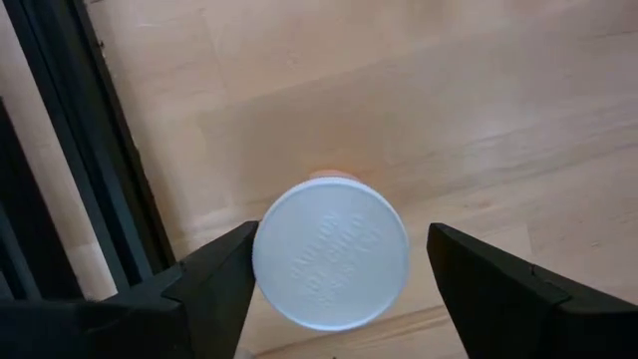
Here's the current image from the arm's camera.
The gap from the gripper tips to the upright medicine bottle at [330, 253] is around 2 cm.
